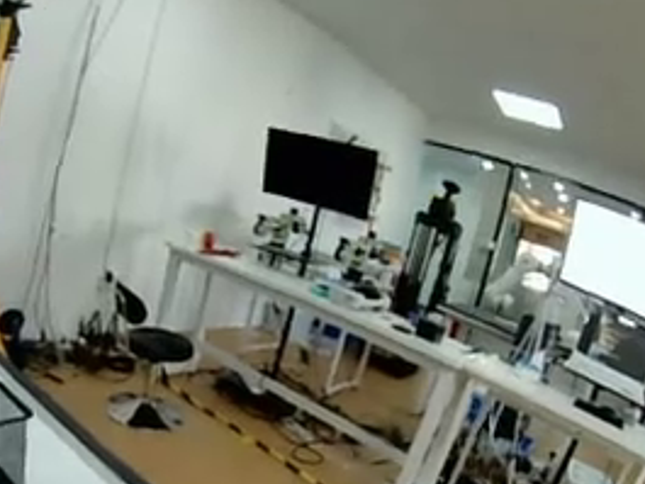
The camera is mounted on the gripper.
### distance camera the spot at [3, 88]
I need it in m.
2.075 m

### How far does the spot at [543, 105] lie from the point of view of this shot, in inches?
163.9 in

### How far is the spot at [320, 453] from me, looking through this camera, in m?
2.290 m

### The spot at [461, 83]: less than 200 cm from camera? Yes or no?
No

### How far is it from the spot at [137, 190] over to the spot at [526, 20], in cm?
263.5 cm

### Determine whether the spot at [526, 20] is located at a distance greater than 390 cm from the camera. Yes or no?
No

